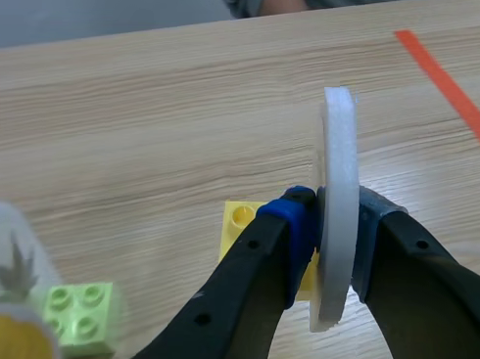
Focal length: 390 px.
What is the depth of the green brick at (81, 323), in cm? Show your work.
Physical size: about 3.6 cm
Endpoints: (79, 285), (83, 356)
Apparent size = sqrt((83 - 79)^2 + (356 - 285)^2) = 71 px
Distance from the camera = focal length * physical size / apparent size = 390 * 3.6 / 71 = 19.8 cm
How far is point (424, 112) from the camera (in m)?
0.324
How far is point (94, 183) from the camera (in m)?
0.271
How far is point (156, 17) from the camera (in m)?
0.883
